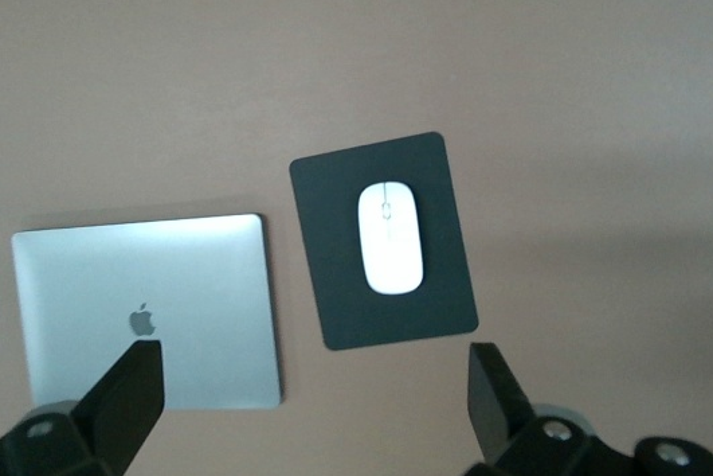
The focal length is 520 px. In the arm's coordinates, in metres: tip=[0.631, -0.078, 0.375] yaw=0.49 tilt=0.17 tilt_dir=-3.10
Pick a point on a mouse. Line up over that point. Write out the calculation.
Mouse: pixel (390, 237)
Where the gripper would land: (393, 229)
Offset right in the picture ~ -0.004 m
Offset up in the picture ~ -0.008 m
Picture right, in the arm's axes = (cos(yaw), sin(yaw)) = (cos(0.49), sin(0.49)) = (0.882, 0.471)
Picture up, in the arm's axes = (-sin(yaw), cos(yaw)) = (-0.471, 0.882)
Move = offset right * picture right + offset up * picture up = -0.004 * (0.882, 0.471) + (-0.008) * (-0.471, 0.882) = (0.000, -0.009) m
Target = tip + move = (0.631, -0.078) + (0.000, -0.009) = (0.631, -0.087) m
Length of the move = sqrt(0.000**2 + (-0.009)**2) = 0.009 m
Already lined up (within 0.02 m)? 0.009 < 0.02, so yes
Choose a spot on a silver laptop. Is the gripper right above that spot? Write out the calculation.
Silver laptop: pixel (184, 284)
Where the gripper would land: (393, 229)
Offset right in the picture ~ -0.231 m
Offset up in the picture ~ -0.061 m
Picture right, in the arm's axes = (cos(yaw), sin(yaw)) = (cos(0.49), sin(0.49)) = (0.882, 0.471)
Picture up, in the arm's axes = (-sin(yaw), cos(yaw)) = (-0.471, 0.882)
Move = offset right * picture right + offset up * picture up = -0.231 * (0.882, 0.471) + (-0.061) * (-0.471, 0.882) = (-0.175, -0.163) m
Target = tip + move = (0.631, -0.078) + (-0.175, -0.163) = (0.456, -0.241) m
Length of the move = sqrt((-0.175)**2 + (-0.163)**2) = 0.239 m
Lined up (within 0.02 m)? 0.239 >= 0.02, so no
